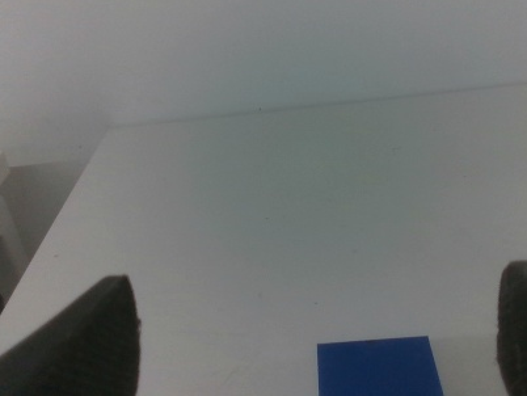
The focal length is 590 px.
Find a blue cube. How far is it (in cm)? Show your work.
Position in the image: (379, 365)
Edge pixels: (317, 365), (435, 365)
Apparent size = 435 − 317 = 118 px
Physical size ≈ 5.1 cm
Depth = focal length × physical size / apparent size = 590 × 5.1 / 118 = 25.5 cm
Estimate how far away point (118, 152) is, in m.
0.596
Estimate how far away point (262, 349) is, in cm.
34.3
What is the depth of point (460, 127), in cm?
55.6
